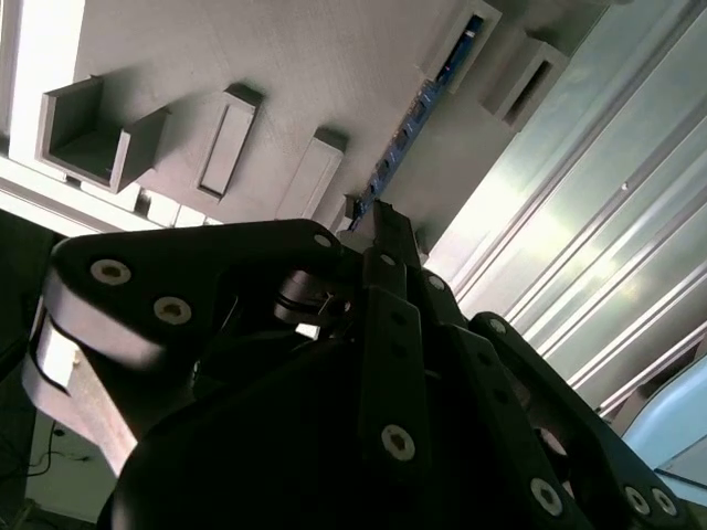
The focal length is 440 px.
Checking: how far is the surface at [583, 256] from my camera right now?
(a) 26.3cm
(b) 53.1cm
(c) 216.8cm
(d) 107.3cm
a
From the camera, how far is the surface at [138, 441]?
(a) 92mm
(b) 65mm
b
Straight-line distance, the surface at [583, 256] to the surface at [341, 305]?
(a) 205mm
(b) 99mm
a
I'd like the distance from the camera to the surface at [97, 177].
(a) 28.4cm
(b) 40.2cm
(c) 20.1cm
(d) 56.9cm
c
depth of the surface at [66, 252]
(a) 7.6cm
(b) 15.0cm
a
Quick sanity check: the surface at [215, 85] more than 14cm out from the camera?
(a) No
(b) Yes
b
